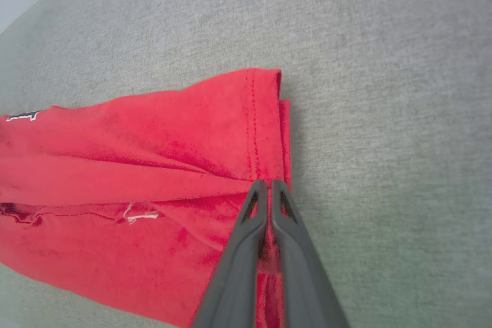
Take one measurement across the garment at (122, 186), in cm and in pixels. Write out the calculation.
Physical span: about 15.3 cm
Edges: (110, 101), (141, 314)
Span in pixels = sqrt((141 - 110)^2 + (314 - 101)^2) = 215 px
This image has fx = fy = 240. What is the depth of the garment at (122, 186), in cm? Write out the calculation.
Depth = focal length * physical span / span in pixels = 240 * 15.3 / 215 = 17.1 cm
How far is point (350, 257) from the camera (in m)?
0.114
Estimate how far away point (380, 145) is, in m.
0.113
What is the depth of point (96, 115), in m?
0.179
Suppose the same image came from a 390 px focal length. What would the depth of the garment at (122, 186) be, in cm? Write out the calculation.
Depth = focal length * physical span / span in pixels = 390 * 15.3 / 215 = 27.8 cm
